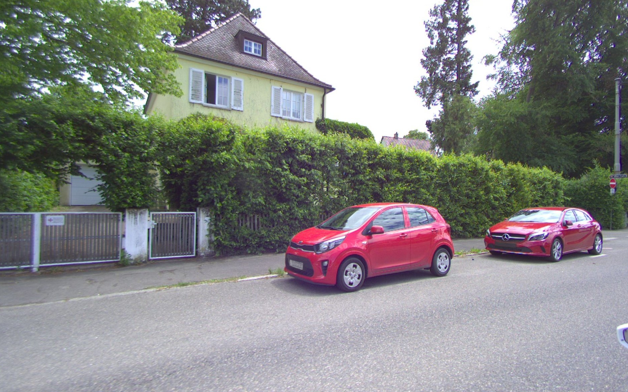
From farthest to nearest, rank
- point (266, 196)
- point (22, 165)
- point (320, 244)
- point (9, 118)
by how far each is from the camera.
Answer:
point (266, 196), point (22, 165), point (9, 118), point (320, 244)

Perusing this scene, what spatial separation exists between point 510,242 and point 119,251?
9828 millimetres

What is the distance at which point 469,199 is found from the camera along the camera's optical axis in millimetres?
13736

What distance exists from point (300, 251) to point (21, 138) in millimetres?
5815

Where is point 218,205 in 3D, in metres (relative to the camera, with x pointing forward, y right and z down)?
(8.43, -2.46, 0.25)

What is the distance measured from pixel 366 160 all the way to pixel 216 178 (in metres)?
4.80

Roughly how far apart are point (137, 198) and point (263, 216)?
10.3 feet

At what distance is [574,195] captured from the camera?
2115 cm

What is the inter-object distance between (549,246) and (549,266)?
4.04 ft

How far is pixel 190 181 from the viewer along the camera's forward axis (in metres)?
9.23

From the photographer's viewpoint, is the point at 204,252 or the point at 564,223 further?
the point at 564,223

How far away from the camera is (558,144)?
95.4ft

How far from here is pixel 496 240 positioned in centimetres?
930

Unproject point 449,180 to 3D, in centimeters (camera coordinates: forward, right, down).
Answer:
(1375, 570, -62)

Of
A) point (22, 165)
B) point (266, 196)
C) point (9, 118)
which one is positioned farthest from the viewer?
point (266, 196)

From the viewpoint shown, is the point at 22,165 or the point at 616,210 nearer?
the point at 22,165

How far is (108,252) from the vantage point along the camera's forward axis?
7387mm

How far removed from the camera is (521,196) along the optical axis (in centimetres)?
1512

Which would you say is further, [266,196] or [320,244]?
[266,196]

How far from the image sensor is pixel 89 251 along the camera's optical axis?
23.6ft

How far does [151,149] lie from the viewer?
7461mm

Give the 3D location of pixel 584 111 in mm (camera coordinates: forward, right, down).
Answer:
(30015, 24782, -7409)

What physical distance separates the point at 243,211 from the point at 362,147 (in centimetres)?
443
